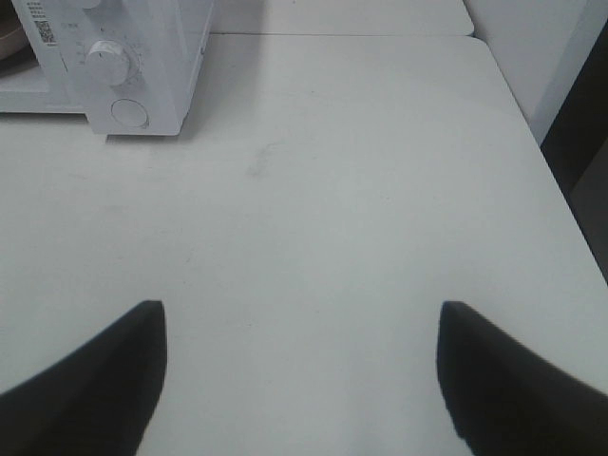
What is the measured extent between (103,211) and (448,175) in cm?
35.6

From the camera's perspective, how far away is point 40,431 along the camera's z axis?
64mm

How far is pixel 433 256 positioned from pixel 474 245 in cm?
4.3

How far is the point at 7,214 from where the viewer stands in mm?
461

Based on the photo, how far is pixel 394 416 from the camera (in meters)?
0.34

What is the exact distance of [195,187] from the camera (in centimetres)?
48.8

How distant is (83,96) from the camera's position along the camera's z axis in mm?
478

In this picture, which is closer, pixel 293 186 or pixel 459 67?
pixel 293 186

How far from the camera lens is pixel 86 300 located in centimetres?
39.9

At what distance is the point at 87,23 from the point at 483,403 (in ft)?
1.45

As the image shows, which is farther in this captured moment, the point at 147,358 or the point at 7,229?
the point at 7,229

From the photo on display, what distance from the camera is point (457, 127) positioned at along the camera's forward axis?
0.56 meters

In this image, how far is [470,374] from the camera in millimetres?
103

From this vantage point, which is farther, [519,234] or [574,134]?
[574,134]

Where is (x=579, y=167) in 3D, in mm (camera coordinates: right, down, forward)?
(782, -120, 1364)

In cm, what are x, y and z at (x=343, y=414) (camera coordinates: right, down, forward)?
(2.8, 14.6, 34.0)

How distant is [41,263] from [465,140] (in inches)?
17.93

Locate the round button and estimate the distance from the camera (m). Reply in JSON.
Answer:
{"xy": [130, 114], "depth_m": 0.494}
